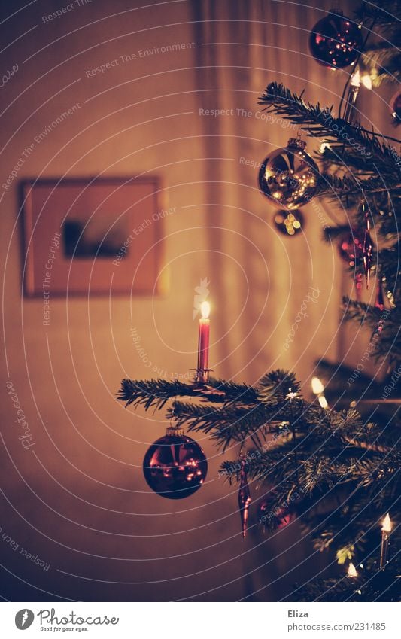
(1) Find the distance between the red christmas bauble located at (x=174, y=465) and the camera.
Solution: I'd estimate 35.9 in.
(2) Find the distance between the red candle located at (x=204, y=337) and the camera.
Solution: I'd estimate 35.0 in.
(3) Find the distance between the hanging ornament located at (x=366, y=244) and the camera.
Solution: I'd estimate 34.2 in.
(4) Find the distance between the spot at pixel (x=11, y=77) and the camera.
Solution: I'd estimate 52.2 in.
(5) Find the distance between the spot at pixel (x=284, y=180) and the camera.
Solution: I'd estimate 37.5 in.
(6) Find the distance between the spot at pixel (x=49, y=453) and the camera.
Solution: I'd estimate 53.3 in.
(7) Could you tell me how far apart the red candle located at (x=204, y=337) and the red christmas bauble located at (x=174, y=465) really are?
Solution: It comes to 5.5 in.
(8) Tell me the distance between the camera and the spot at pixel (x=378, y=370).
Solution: I'd say 52.6 in.
